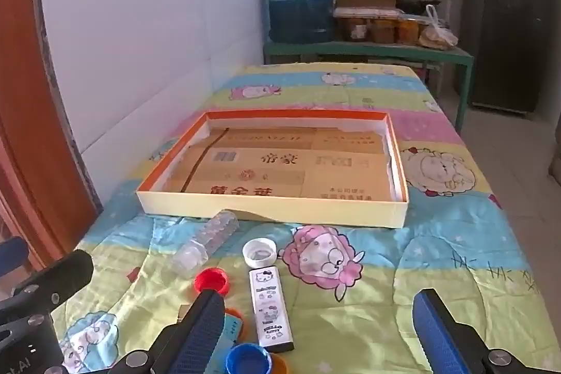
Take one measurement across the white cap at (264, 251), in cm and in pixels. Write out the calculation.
Actual size ≈ 3.2 cm
Endpoints: (243, 256), (277, 249)
Size in pixels = sqrt((277 - 243)^2 + (256 - 249)^2) = 35 px
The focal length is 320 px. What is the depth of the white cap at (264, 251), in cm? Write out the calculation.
Distance from the camera = focal length * actual size / size in pixels = 320 * 3.2 / 35 = 29.3 cm
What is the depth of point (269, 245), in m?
0.293
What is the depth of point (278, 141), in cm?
46.4
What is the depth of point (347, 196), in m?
0.362
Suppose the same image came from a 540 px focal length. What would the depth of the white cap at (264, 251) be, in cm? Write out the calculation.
Distance from the camera = focal length * actual size / size in pixels = 540 * 3.2 / 35 = 49.4 cm
